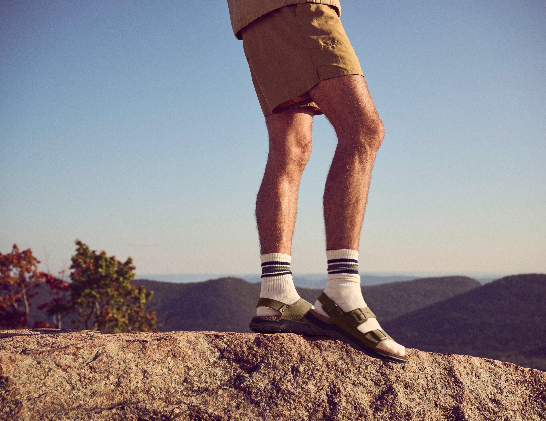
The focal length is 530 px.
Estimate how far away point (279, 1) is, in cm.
134.9
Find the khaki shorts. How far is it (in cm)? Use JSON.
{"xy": [296, 54], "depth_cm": 134.0}
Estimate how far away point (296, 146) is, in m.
1.444
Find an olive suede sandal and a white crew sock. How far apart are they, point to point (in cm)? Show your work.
Olive suede sandal: at (350, 330), depth ≈ 128.9 cm
White crew sock: at (350, 292), depth ≈ 130.9 cm
Offset in the image plane ≈ 8.7 cm
Depth offset = 130.9 - 128.9 = 2.0 cm
Total distance = √(offset in the image plane² + depth offset²) = √(8.7² + 2.0²) = 8.9 cm
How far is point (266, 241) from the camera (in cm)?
140.5
